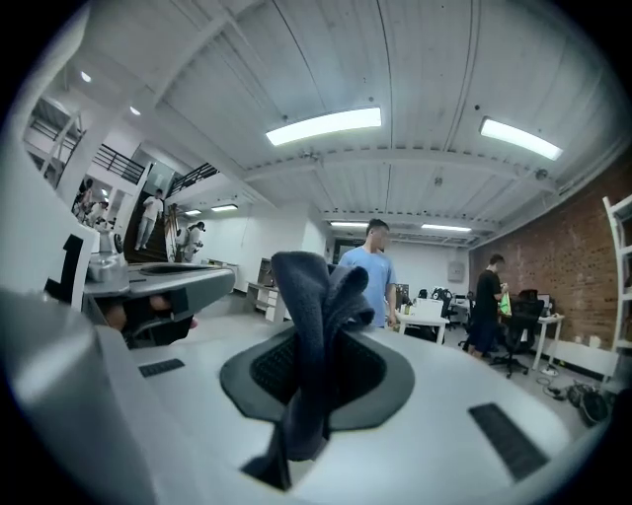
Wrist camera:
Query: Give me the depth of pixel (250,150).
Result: 2.08 metres
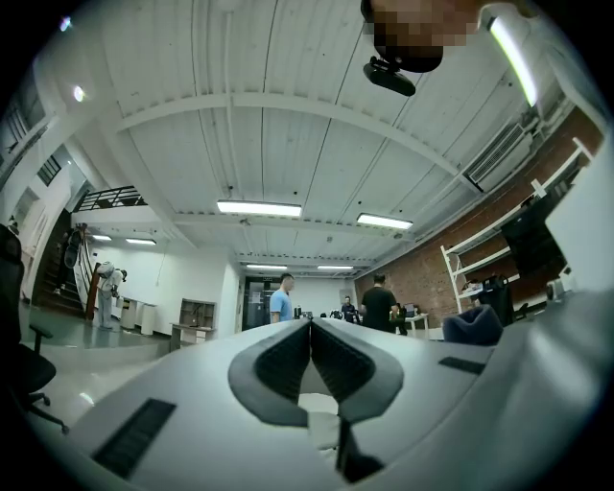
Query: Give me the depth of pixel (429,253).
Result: 3.02 metres
